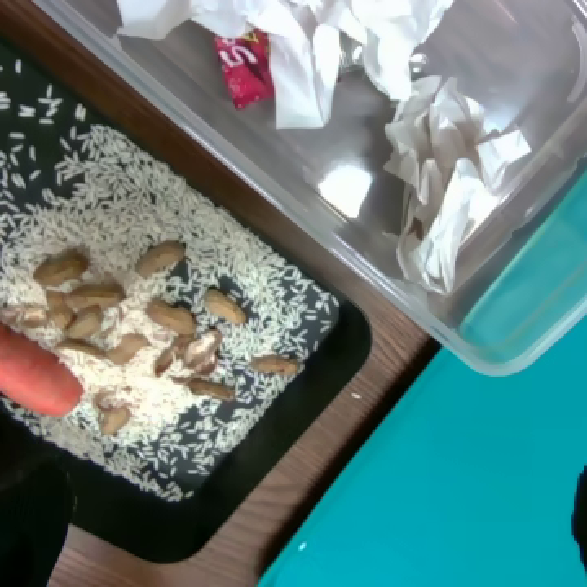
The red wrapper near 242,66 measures 2 centimetres across.
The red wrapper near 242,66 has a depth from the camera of 23 centimetres.
